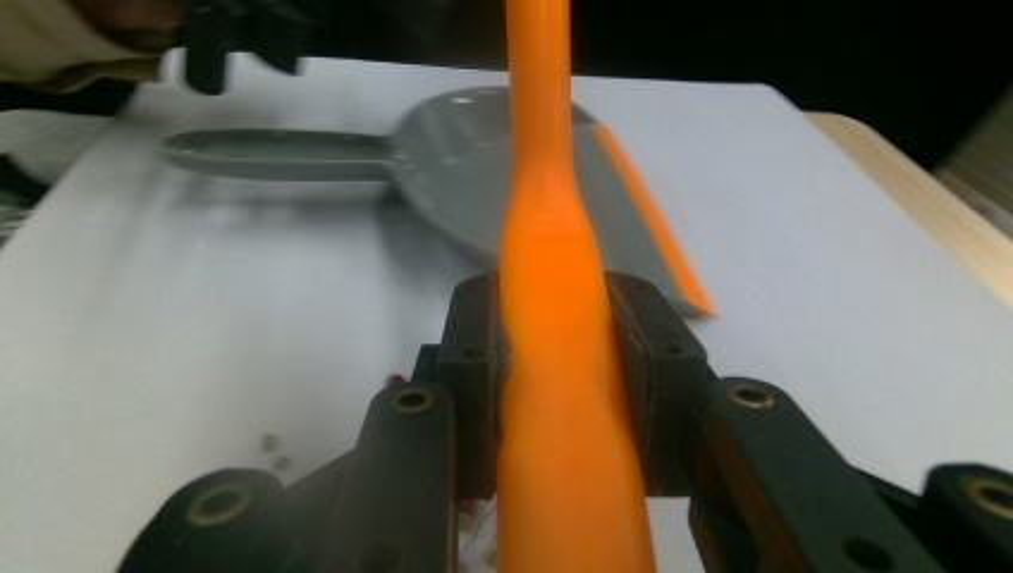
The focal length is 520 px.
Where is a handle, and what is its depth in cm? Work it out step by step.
Location: (244, 153)
Endpoints: (163, 155), (393, 155)
Size in pixels = 393 − 163 = 230 px
Real size ≈ 10.1 cm
Distance from the camera = focal length × real size / size in pixels = 520 × 10.1 / 230 = 22.8 cm
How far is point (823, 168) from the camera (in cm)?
36.5
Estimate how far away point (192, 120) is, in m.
0.325
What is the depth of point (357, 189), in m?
0.288
